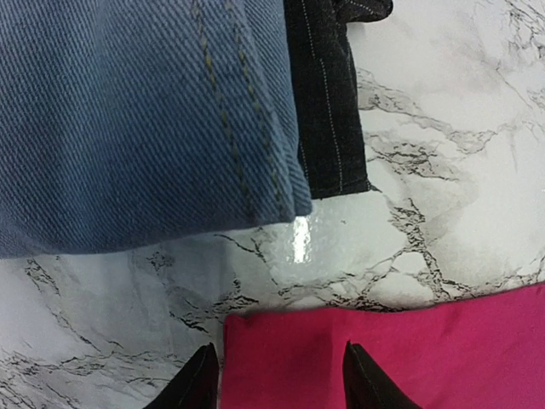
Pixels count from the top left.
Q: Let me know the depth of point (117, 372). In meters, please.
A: 0.105 m
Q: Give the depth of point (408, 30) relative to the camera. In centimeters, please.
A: 11.1 cm
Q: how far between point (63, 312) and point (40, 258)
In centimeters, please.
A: 2.7 cm
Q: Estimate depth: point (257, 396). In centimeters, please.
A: 11.1 cm
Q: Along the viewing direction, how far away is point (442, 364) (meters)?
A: 0.121 m
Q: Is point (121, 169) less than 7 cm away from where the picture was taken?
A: yes
